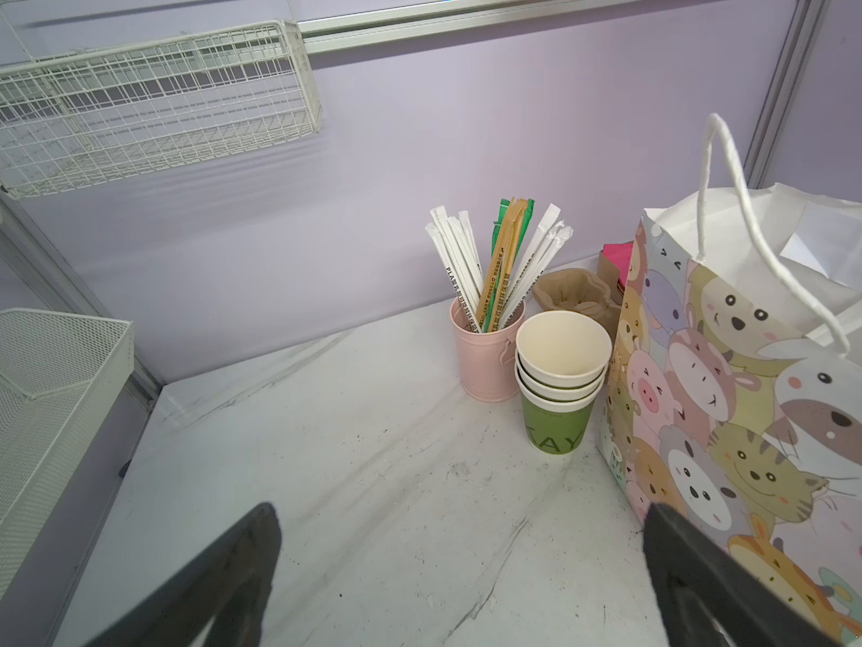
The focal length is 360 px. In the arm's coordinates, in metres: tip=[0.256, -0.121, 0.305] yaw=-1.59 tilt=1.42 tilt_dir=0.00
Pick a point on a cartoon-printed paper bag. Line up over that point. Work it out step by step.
Cartoon-printed paper bag: at (825, 468)
Spot straight below the gripper: below the picture
Gap right in the picture ~ 0.155 m
Gap up in the picture ~ 0.046 m
Picture right, in the arm's axes = (cos(yaw), sin(yaw)) = (cos(-1.59), sin(-1.59)) = (-0.019, -1.000)
Picture up, in the arm's axes = (-sin(yaw), cos(yaw)) = (1.000, -0.019)
Move = gap right * picture right + gap up * picture up = 0.155 * (-0.019, -1.000) + 0.046 * (1.000, -0.019) = (0.043, -0.156) m
Goal = tip + move = (0.256, -0.121) + (0.043, -0.156) = (0.299, -0.277) m
Length of the move = sqrt(0.043**2 + (-0.156)**2) = 0.162 m
Lined up to begin with (within 0.02 m)? 0.162 >= 0.02, so no
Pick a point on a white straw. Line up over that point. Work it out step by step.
White straw: at (440, 246)
Spot straight below the gripper: below the picture
Gap right in the picture ~ -0.034 m
Gap up in the picture ~ 0.371 m
Picture right, in the arm's axes = (cos(yaw), sin(yaw)) = (cos(-1.59), sin(-1.59)) = (-0.019, -1.000)
Picture up, in the arm's axes = (-sin(yaw), cos(yaw)) = (1.000, -0.019)
Move = gap right * picture right + gap up * picture up = -0.034 * (-0.019, -1.000) + 0.371 * (1.000, -0.019) = (0.372, 0.027) m
Goal = tip + move = (0.256, -0.121) + (0.372, 0.027) = (0.628, -0.094) m
Length of the move = sqrt(0.372**2 + 0.027**2) = 0.373 m
Lined up to begin with (within 0.02 m)? 0.373 >= 0.02, so no
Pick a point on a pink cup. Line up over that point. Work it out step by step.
Pink cup: at (484, 351)
Spot straight below the gripper: below the picture
Gap right in the picture ~ 0.008 m
Gap up in the picture ~ 0.283 m
Picture right, in the arm's axes = (cos(yaw), sin(yaw)) = (cos(-1.59), sin(-1.59)) = (-0.019, -1.000)
Picture up, in the arm's axes = (-sin(yaw), cos(yaw)) = (1.000, -0.019)
Move = gap right * picture right + gap up * picture up = 0.008 * (-0.019, -1.000) + 0.283 * (1.000, -0.019) = (0.283, -0.013) m
Goal = tip + move = (0.256, -0.121) + (0.283, -0.013) = (0.539, -0.134) m
Length of the move = sqrt(0.283**2 + (-0.013)**2) = 0.283 m
Lined up to begin with (within 0.02 m)? 0.283 >= 0.02, so no
